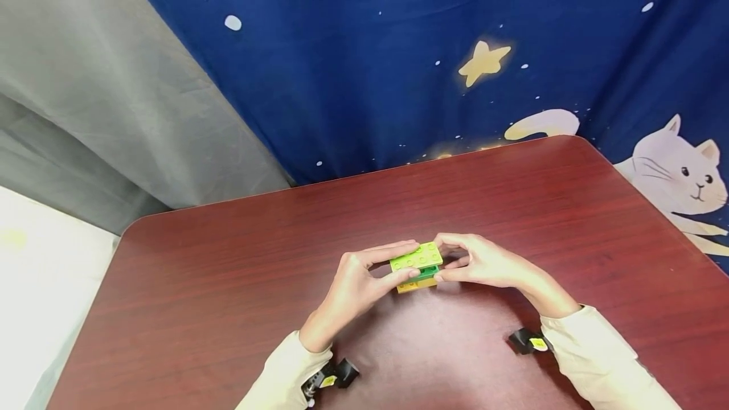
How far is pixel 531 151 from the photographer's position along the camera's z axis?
1.832 feet

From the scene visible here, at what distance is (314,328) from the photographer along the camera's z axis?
0.293 metres

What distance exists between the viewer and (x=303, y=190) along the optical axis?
58.2 cm

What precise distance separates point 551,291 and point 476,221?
0.625ft

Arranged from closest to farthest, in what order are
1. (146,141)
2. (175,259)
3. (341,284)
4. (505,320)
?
1. (341,284)
2. (505,320)
3. (146,141)
4. (175,259)

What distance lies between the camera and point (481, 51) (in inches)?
15.26

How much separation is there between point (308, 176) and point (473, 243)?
36.4 centimetres

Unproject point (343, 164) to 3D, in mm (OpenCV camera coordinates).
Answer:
(-58, -90, 553)

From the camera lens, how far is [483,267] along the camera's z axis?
0.333 meters

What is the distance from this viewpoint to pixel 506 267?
0.321 metres

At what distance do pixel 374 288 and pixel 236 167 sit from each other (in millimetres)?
357

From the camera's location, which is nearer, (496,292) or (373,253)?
(373,253)

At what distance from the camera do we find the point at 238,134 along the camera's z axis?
0.431m

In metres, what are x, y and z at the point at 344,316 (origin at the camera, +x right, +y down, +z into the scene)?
(-0.029, 0.137, 0.297)

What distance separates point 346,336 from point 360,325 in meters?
0.027

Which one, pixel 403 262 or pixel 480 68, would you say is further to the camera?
pixel 480 68

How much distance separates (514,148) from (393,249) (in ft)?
1.359

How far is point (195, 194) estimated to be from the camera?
0.565 metres

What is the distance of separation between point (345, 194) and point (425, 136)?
0.204 m

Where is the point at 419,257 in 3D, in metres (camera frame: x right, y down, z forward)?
(0.059, 0.073, 0.333)

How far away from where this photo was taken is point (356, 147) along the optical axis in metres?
0.515

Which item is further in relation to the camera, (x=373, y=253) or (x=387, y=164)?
(x=387, y=164)

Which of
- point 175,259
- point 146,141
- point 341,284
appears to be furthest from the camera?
point 175,259
